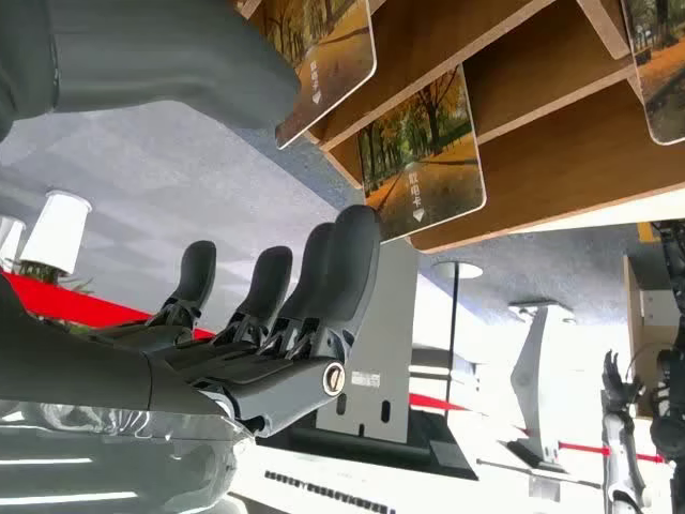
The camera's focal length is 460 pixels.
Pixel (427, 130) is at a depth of 15.1 cm.
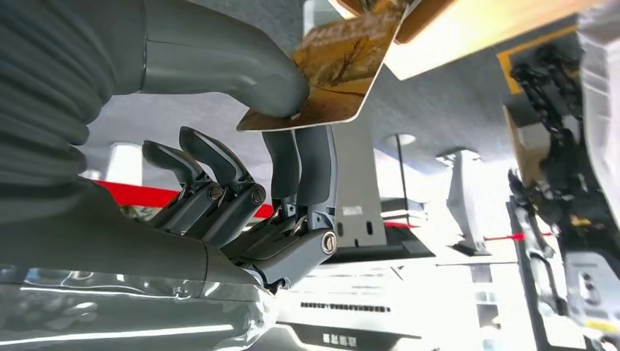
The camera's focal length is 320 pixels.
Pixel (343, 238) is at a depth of 94.2 cm.
